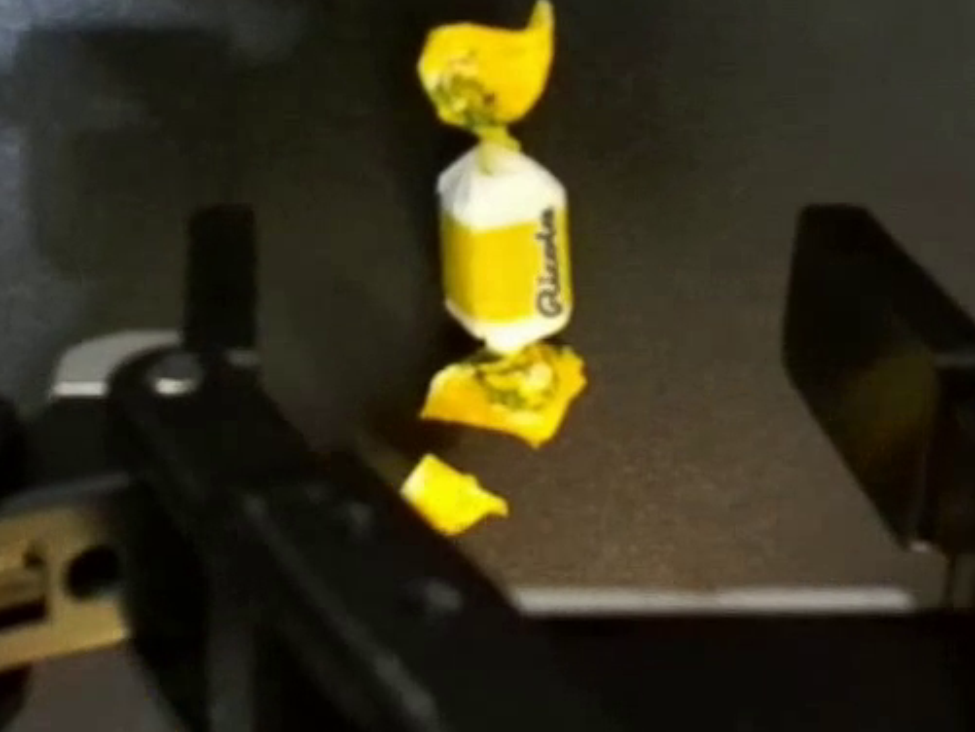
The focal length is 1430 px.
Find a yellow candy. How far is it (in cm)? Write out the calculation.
Location: (497, 392)
Edges: (445, 369), (571, 403)
Span in pixels = sqrt((571 - 445)^2 + (403 - 369)^2) = 131 px
Actual span: about 1.8 cm
Depth = focal length * actual span / span in pixels = 1430 * 1.8 / 131 = 19.6 cm
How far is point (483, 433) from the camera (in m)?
0.20
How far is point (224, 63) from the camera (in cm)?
18.1
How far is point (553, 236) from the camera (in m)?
0.18
